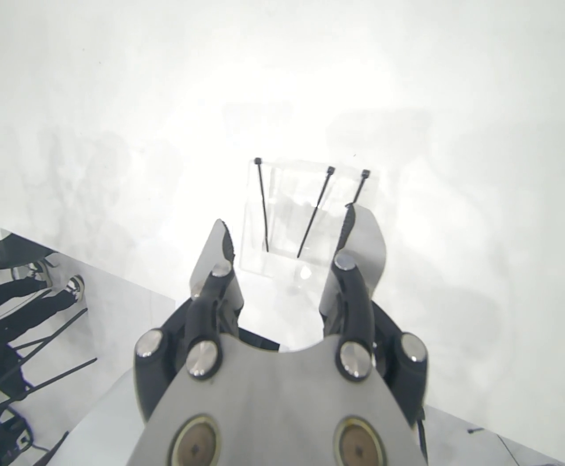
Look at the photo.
Question: Check whether the distance from the camera to the point at [235, 66] exceeds 40 cm.
Answer: nope

Question: Find out if the point at [130, 20] is farther than 10 cm from the camera
Answer: yep

Question: So how far away from us is the point at [401, 295] in this picture (centimeters)? No need to be exact.
Answer: Estimated at 17 cm.

Question: From the camera, how far is the point at [80, 429] (centimeters)? No need to be exact.
Answer: 29 cm.

